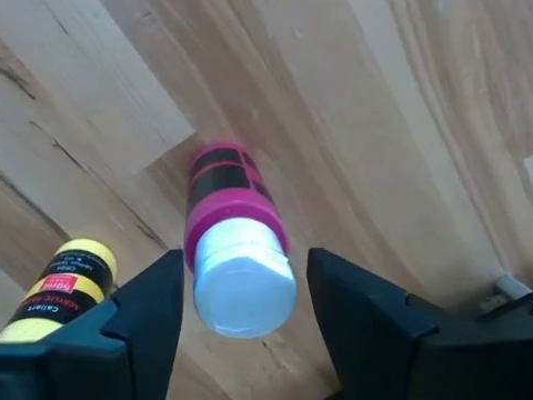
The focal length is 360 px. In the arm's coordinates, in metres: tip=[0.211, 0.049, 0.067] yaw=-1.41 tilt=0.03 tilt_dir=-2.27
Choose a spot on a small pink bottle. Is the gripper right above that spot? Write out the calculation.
Small pink bottle: pixel (234, 238)
Going straight down, the gripper lands at: (253, 260)
Error right in the image ≈ -0.006 m
Error up in the image ≈ 0.014 m
Image right, in the arm's axes = (cos(yaw), sin(yaw)) = (cos(-1.41), sin(-1.41)) = (0.160, -0.987)
Image up, in the arm's axes = (-sin(yaw), cos(yaw)) = (0.987, 0.160)
Move = error right × image right + error up × image up = -0.006 × (0.160, -0.987) + 0.014 × (0.987, 0.160) = (0.013, 0.008) m
New position = tip + move = (0.211, 0.049) + (0.013, 0.008) = (0.224, 0.057) m
Distance to move = √(0.013² + 0.008²) = 0.015 m
Lined up (within 0.02 m)? 0.015 < 0.02, so yes
